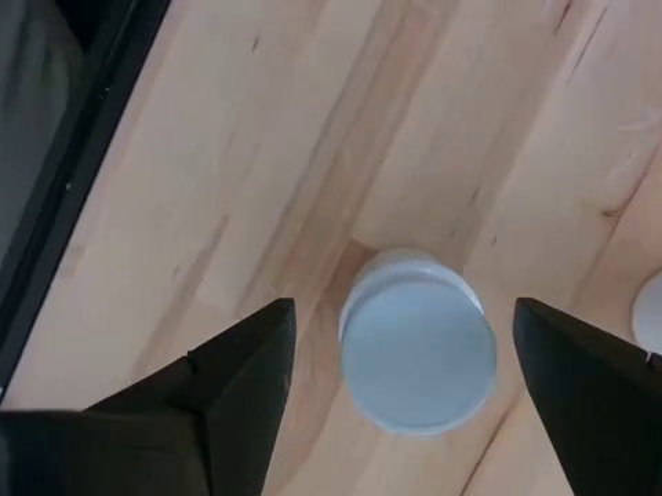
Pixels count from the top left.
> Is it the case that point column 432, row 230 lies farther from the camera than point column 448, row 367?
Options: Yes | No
Yes
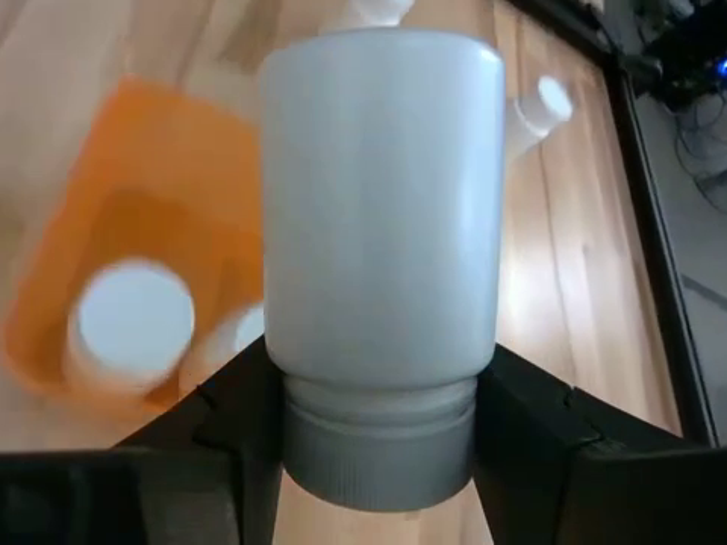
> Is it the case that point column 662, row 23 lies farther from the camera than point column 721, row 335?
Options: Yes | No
Yes
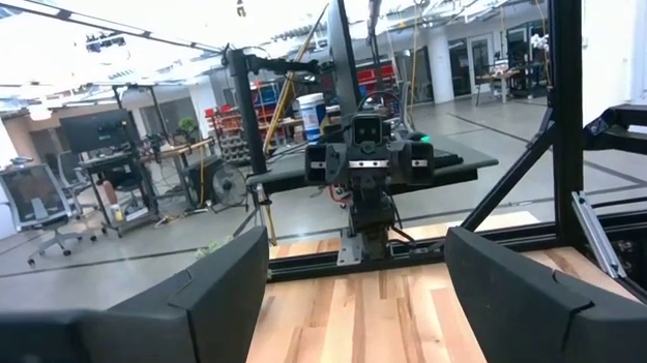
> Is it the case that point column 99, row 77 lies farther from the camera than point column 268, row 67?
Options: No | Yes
Yes
